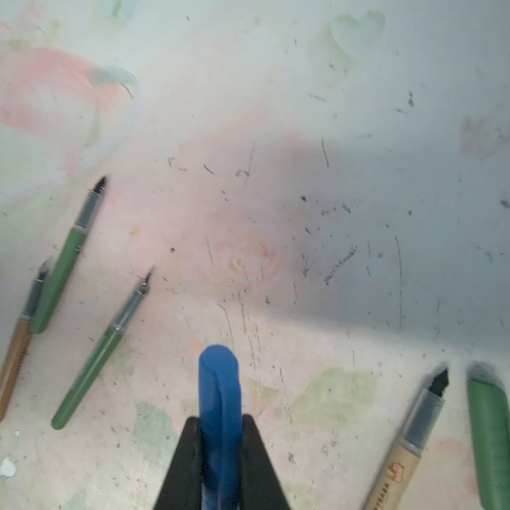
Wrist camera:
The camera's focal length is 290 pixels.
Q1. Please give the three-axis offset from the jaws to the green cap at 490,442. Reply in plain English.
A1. Roughly 135 mm to the right, 47 mm down and 28 mm forward.

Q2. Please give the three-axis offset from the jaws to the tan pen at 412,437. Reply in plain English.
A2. Roughly 103 mm to the right, 55 mm down and 35 mm forward.

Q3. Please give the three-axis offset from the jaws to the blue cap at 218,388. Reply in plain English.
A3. Roughly 1 mm to the right, 21 mm up and 3 mm back.

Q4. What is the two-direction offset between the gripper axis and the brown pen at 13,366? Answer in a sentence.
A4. It's 152 mm to the left and 73 mm down in the gripper's frame.

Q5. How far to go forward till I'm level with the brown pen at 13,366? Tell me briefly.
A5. Around 97 mm forward.

